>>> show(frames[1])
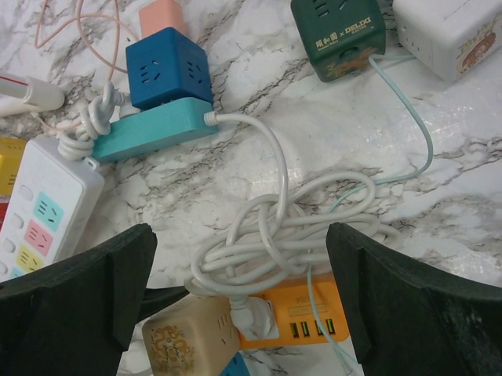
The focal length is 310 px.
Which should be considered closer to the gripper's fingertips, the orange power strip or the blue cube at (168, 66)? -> the orange power strip
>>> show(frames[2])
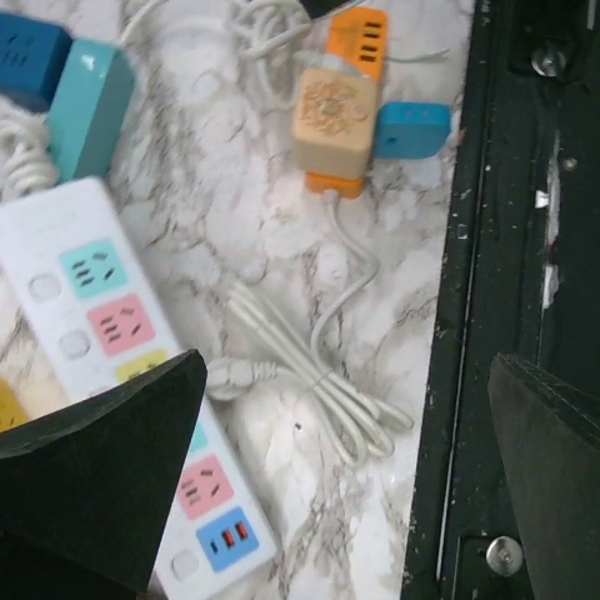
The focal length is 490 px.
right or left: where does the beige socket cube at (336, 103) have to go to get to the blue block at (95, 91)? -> left
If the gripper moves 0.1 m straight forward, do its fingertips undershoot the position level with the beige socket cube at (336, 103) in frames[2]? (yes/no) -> yes
